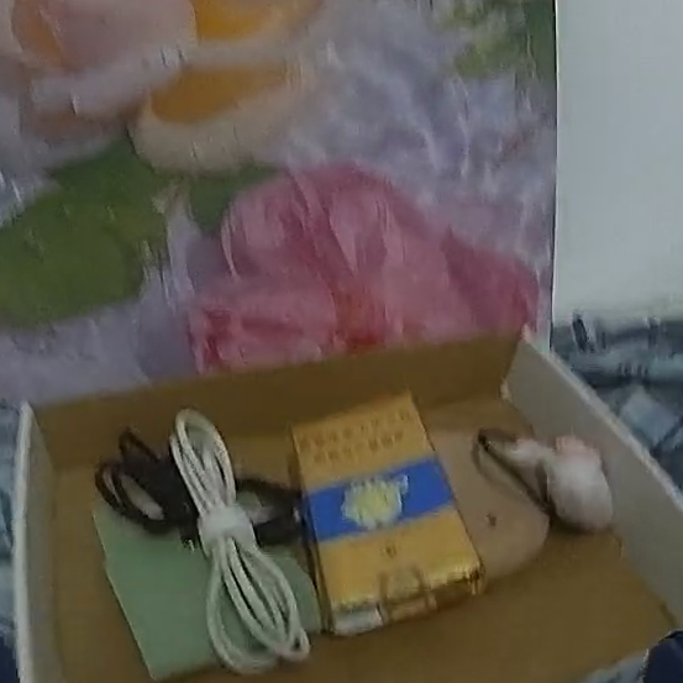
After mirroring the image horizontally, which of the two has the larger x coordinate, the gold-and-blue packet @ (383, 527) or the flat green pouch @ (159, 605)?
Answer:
the flat green pouch
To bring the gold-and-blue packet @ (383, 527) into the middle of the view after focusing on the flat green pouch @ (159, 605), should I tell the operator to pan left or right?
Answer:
right
